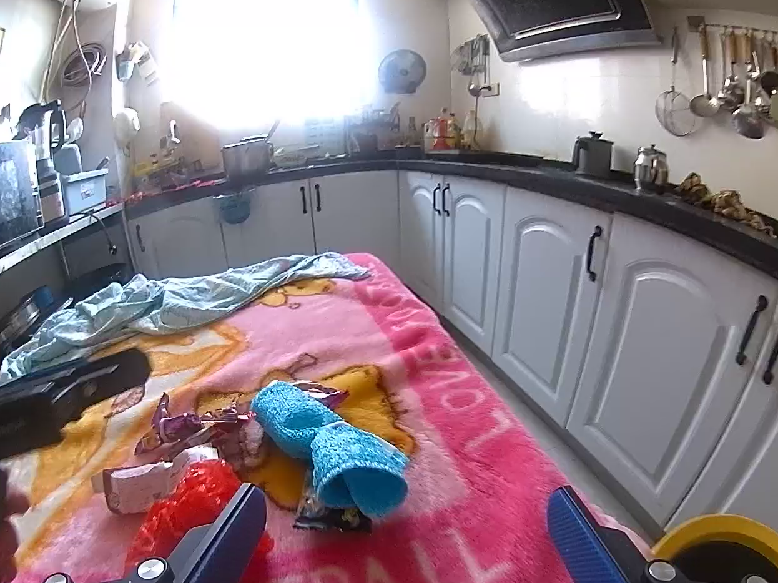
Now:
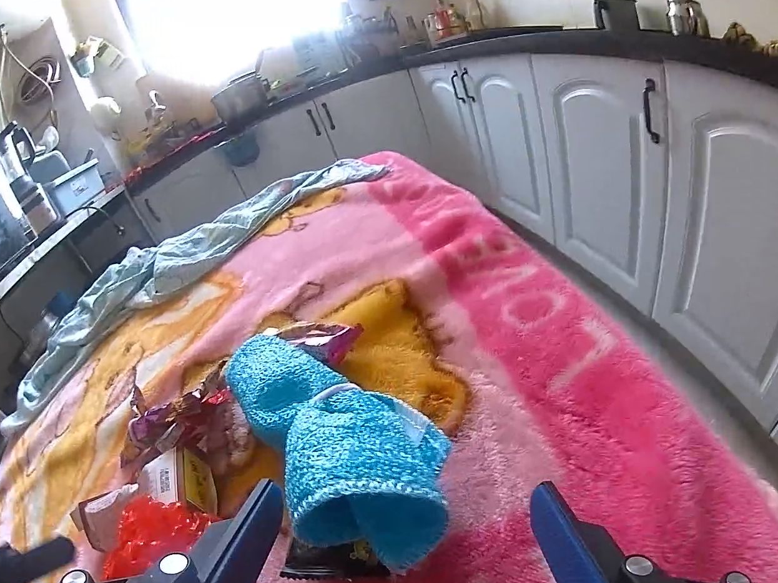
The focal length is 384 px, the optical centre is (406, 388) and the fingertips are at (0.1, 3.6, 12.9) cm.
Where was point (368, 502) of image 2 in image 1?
[361, 481]
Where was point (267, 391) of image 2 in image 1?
[292, 417]
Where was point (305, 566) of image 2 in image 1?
[310, 522]
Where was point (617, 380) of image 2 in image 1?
[508, 445]
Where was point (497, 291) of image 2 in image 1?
[441, 385]
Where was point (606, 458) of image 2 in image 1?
[496, 486]
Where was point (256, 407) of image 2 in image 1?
[284, 426]
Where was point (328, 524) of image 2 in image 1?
[334, 493]
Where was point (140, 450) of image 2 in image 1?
[162, 443]
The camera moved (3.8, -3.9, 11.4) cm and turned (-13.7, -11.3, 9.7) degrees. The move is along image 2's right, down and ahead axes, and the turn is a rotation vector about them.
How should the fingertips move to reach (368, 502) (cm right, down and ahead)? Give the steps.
Match in image 1: (361, 481)
Lens distortion: small
Without the rotation = (361, 481) rotated by (13.7, 11.3, -9.7) degrees = (445, 387)
Shift in y = 387 - 502 = -115 px
Pixels from centre = 387 - 388 = -1 px
Depth = (focal length * move down - pixels from centre * move ahead) / shift = (384 * (-3.9) - (-1) * 11.4) / (-115) = (-1497.6 - (-11.4)) / (-115) = -1486.2 / (-115) = 12.9 cm
Right of the camera: about -1.4 cm
Down from the camera: about 4.0 cm
From the fingertips = (right, down, depth) - fingertips = (-1.4, 4.0, 12.9) - (0.1, 3.6, 12.9) = (-1.5, 0.4, 0.0) cm
Would closing now pinch that exact spot? yes
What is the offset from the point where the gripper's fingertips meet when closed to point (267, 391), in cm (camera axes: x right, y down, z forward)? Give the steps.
Match in image 1: (292, 417)
Lens distortion: small
Without the rotation = (292, 417) rotated by (13.7, 11.3, -9.7) degrees = (369, 337)
Shift in x = 369 - 267 = 102 px
Pixels from centre = 369 - 406 = -37 px
Depth = (focal length * move right - pixels from centre * move ahead) / shift = (384 * 3.8 - (-37) * 11.4) / 102 = (1459.2 - (-421.8)) / 102 = 1881 / 102 = 18.4 cm
Right of the camera: about -7.0 cm
Down from the camera: about 0.2 cm
From the fingertips = (right, down, depth) - fingertips = (-7.0, 0.2, 18.4) - (0.1, 3.6, 12.9) = (-7.1, -3.4, 5.5) cm
Would closing now pinch that exact spot? no
